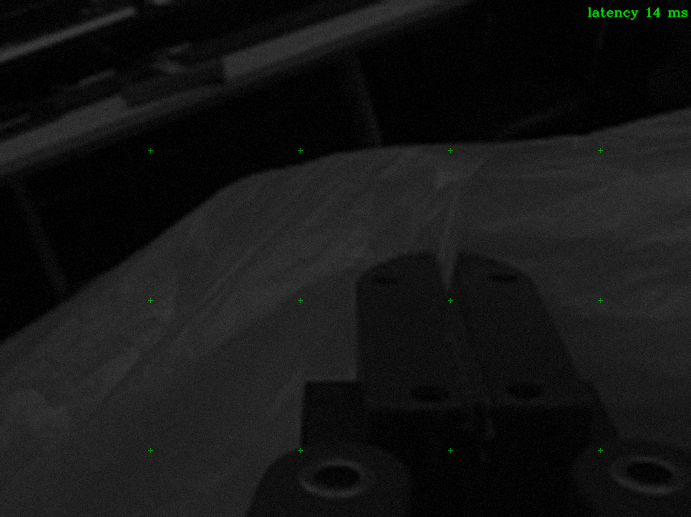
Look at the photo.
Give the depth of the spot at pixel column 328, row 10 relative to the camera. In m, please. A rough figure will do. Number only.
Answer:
1.8
